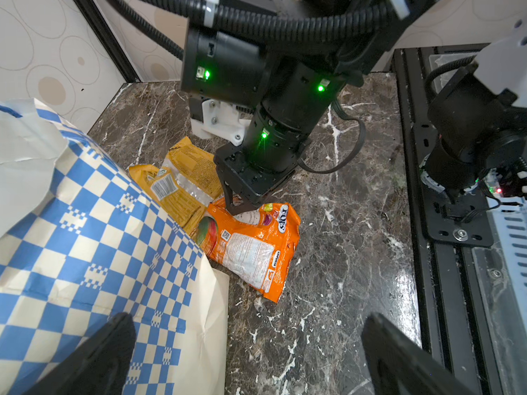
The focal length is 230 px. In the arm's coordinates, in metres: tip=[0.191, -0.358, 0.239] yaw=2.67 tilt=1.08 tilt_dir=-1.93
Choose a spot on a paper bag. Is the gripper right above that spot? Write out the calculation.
Paper bag: at (97, 256)
Where the gripper would land: (291, 347)
Error right in the picture ~ -0.095 m
Error up in the picture ~ 0.037 m
Picture right, in the arm's axes = (cos(yaw), sin(yaw)) = (cos(2.67), sin(2.67)) = (-0.891, 0.454)
Picture up, in the arm's axes = (-sin(yaw), cos(yaw)) = (-0.454, -0.891)
Move = error right * picture right + error up * picture up = -0.095 * (-0.891, 0.454) + 0.037 * (-0.454, -0.891) = (0.068, -0.076) m
Goal = tip + move = (0.191, -0.358) + (0.068, -0.076) = (0.259, -0.434) m
Length of the move = sqrt(0.068**2 + (-0.076)**2) = 0.102 m
Lined up (within 0.02 m)? 0.102 >= 0.02, so no
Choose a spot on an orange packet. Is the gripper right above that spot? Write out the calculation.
Orange packet: at (250, 241)
Where the gripper would land: (291, 347)
Error right in the picture ~ -0.039 m
Error up in the picture ~ 0.112 m
Picture right, in the arm's axes = (cos(yaw), sin(yaw)) = (cos(2.67), sin(2.67)) = (-0.891, 0.454)
Picture up, in the arm's axes = (-sin(yaw), cos(yaw)) = (-0.454, -0.891)
Move = error right * picture right + error up * picture up = -0.039 * (-0.891, 0.454) + 0.112 * (-0.454, -0.891) = (-0.016, -0.117) m
Goal = tip + move = (0.191, -0.358) + (-0.016, -0.117) = (0.175, -0.475) m
Length of the move = sqrt((-0.016)**2 + (-0.117)**2) = 0.118 m
Lined up (within 0.02 m)? 0.118 >= 0.02, so no
